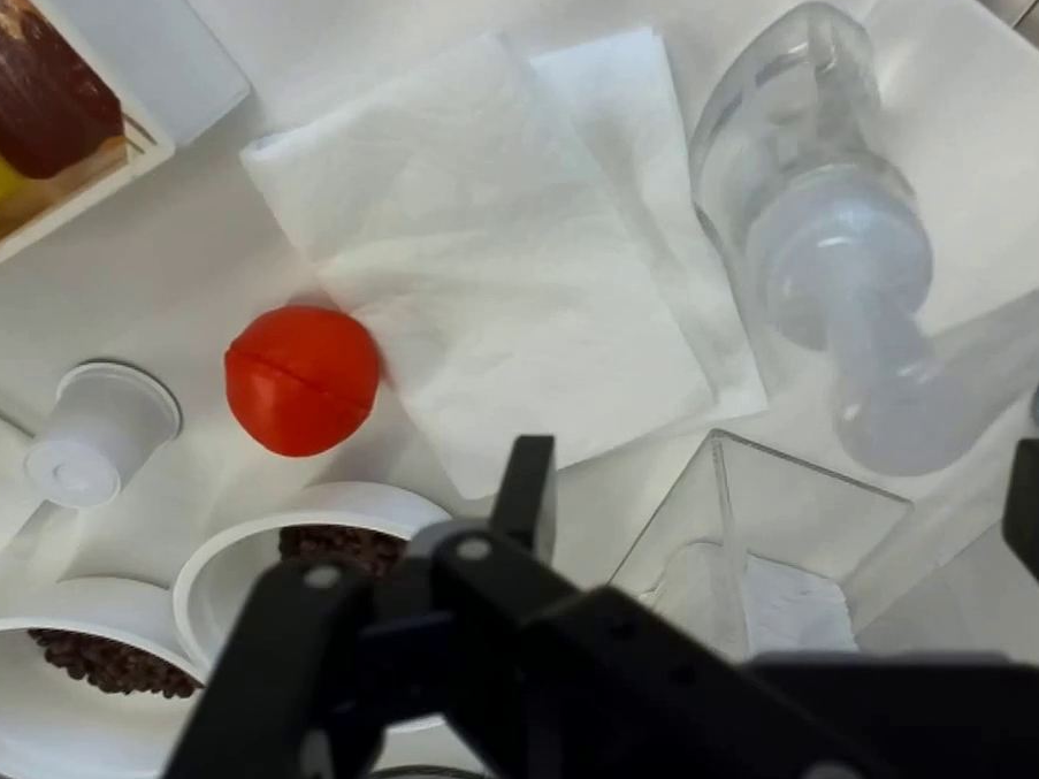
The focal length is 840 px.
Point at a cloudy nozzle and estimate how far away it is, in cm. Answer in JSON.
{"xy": [902, 403], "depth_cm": 17.3}
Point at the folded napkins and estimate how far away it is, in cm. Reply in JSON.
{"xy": [499, 251], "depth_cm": 32.0}
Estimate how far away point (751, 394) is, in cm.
36.5
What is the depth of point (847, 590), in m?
0.446
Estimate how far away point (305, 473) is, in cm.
40.2
